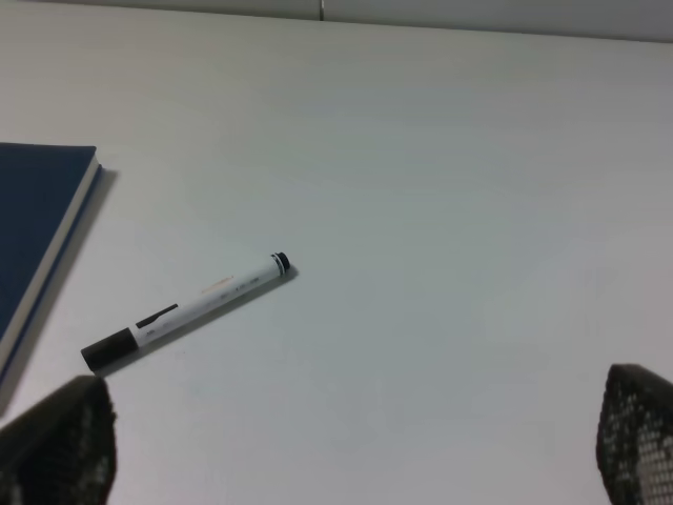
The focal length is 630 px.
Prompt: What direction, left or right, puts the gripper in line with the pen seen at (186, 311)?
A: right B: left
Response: B

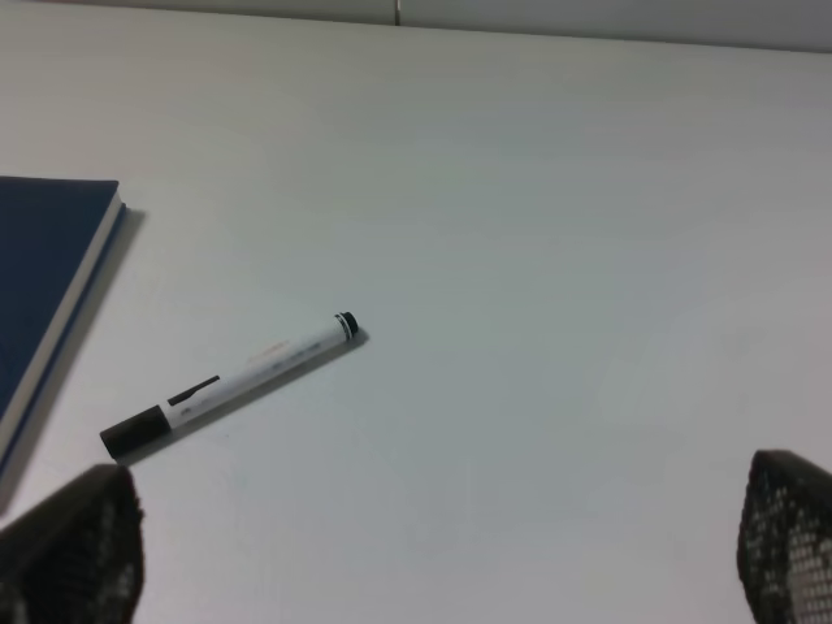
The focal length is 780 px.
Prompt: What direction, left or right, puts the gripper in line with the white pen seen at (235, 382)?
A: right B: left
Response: B

